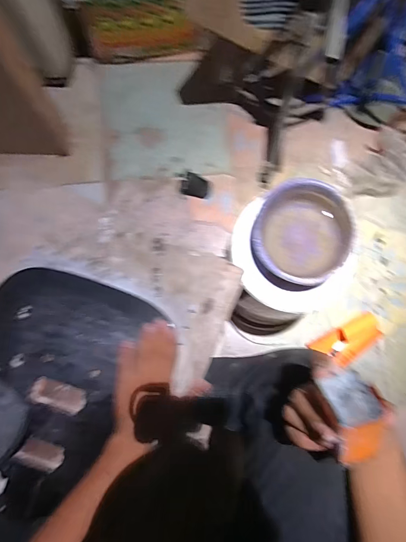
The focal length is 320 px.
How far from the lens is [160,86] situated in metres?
1.09

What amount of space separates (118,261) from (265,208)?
293 mm

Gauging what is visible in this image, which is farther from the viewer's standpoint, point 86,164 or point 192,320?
point 86,164

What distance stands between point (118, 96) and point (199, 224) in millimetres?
449

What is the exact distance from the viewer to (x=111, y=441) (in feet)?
1.42

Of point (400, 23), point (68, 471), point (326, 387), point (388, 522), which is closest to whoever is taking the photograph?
point (326, 387)

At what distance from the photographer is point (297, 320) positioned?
941 mm

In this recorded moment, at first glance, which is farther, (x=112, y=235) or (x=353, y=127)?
(x=353, y=127)

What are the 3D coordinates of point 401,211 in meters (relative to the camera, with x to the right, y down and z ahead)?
(0.666, -0.195, 1.055)

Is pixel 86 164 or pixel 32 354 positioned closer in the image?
pixel 32 354

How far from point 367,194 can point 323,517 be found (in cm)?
97.8

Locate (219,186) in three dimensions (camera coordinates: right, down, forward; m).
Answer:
(0.058, -0.260, 1.057)

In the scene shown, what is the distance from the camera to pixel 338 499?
321 mm

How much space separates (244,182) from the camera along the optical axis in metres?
1.05

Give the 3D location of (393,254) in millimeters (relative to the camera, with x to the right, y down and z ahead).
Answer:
(626, -50, 1019)

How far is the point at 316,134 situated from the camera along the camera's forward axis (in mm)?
1093

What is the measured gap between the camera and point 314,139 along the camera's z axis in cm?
109.2

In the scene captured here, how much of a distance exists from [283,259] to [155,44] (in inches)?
31.75

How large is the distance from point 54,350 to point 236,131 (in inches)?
35.07

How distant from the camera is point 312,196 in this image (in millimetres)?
643

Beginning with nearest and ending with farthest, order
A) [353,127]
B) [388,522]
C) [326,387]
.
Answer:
1. [326,387]
2. [388,522]
3. [353,127]

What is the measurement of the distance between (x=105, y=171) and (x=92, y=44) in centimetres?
38.5

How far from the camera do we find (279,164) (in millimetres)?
1072
